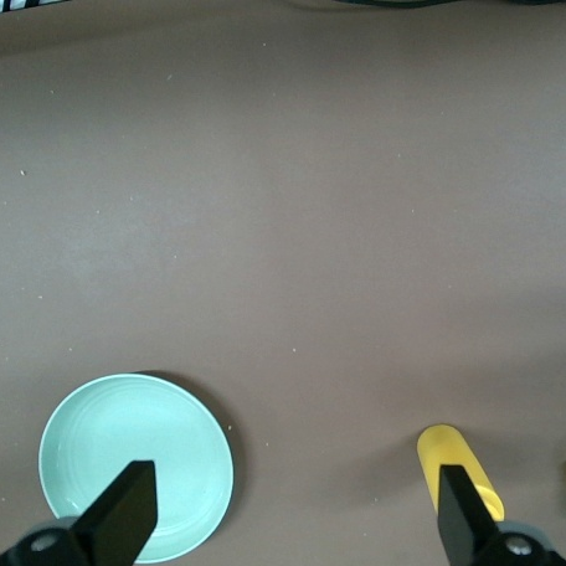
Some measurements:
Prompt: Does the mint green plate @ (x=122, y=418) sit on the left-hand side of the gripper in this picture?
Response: yes

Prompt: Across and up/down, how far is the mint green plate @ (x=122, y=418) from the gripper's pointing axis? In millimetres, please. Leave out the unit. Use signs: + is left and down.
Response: 203, 100

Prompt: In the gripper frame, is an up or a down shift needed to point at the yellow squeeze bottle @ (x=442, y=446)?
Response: down

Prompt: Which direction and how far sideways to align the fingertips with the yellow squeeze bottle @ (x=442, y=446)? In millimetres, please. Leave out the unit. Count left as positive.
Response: -112

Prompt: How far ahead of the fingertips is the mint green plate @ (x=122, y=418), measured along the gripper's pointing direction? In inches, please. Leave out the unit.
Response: 12.6

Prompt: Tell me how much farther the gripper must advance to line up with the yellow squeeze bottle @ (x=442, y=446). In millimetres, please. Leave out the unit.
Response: 258

